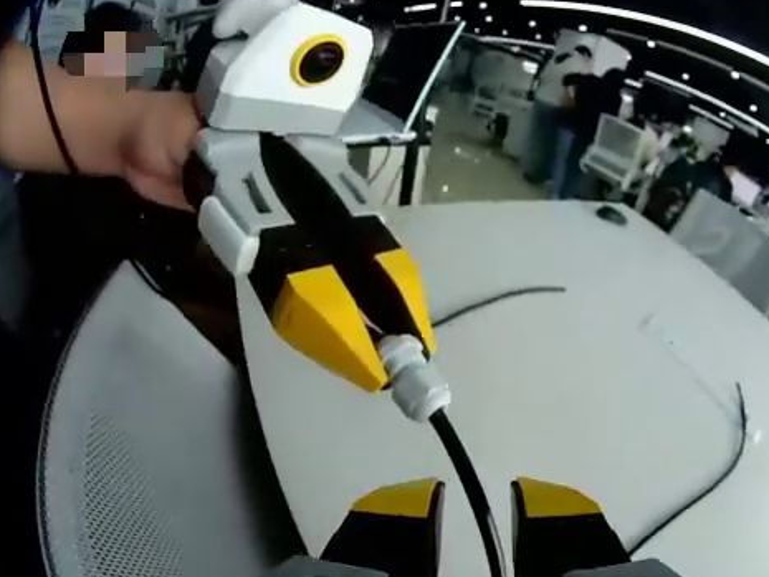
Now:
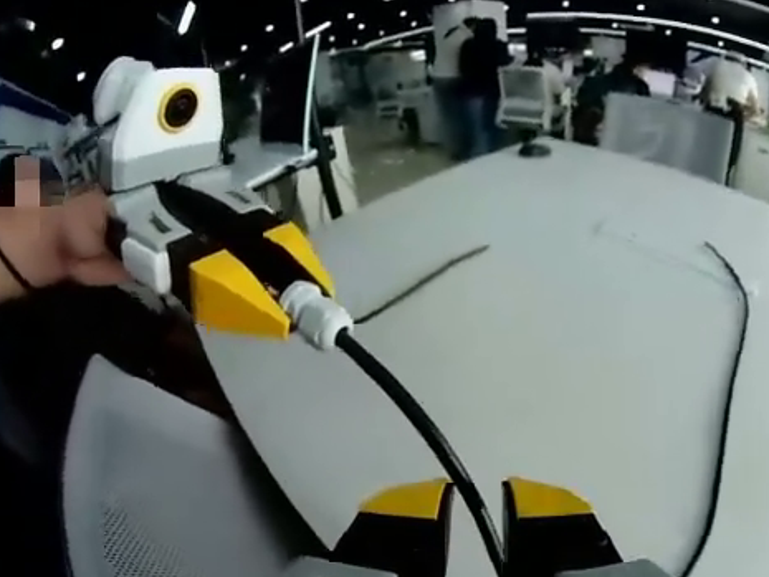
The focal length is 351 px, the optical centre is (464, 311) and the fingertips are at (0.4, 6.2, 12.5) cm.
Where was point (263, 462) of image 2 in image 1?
[262, 426]
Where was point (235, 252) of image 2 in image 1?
[341, 271]
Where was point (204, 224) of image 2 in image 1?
[309, 217]
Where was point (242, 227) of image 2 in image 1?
[352, 236]
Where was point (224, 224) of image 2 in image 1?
[332, 224]
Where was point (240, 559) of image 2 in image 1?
[210, 511]
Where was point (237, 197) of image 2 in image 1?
[348, 186]
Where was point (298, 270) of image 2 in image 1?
[405, 317]
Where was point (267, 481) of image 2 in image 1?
[256, 443]
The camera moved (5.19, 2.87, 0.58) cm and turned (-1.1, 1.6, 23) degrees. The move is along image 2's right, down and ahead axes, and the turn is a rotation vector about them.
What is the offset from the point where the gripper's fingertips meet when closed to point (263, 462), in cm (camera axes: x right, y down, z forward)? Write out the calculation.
Same point in image 1: (262, 426)
Lens distortion: too large to triangulate
Estimated depth ≈ 27.6 cm
Right of the camera ≈ -19.3 cm
Down from the camera ≈ 14.5 cm
From the fingertips = (right, down, depth) - fingertips = (-19.3, 14.5, 27.6) - (0.4, 6.2, 12.5) = (-19.7, 8.3, 15.1) cm
Between the fingers? no
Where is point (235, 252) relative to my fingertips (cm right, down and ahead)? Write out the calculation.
Same point in image 1: (341, 271)
Lens distortion: too large to triangulate
Estimated depth ≈ 14.7 cm
Right of the camera ≈ -11.4 cm
Down from the camera ≈ -3.0 cm
From the fingertips = (right, down, depth) - fingertips = (-11.4, -3.0, 14.7) - (0.4, 6.2, 12.5) = (-11.8, -9.2, 2.2) cm
Between the fingers? no
